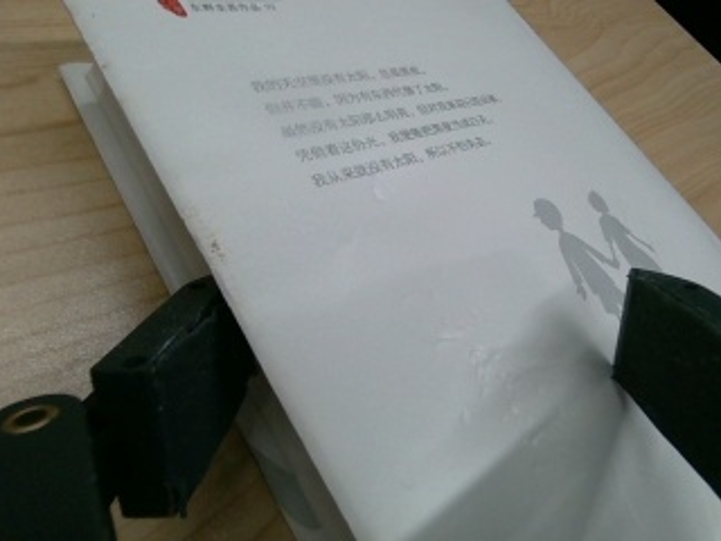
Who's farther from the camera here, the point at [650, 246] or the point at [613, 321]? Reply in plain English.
The point at [650, 246], it's more distant.

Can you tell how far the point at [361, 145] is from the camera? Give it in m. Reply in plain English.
Roughly 0.099 m.

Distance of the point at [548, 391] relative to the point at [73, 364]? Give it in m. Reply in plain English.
About 0.091 m apart.

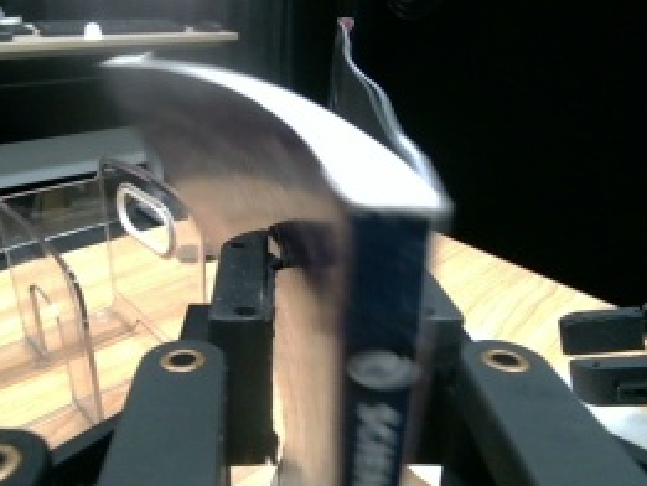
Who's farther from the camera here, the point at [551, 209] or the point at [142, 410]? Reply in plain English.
The point at [551, 209], it's more distant.

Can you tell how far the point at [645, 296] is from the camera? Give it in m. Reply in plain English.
Roughly 1.282 m.

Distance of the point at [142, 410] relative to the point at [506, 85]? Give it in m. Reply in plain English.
About 1.481 m apart.

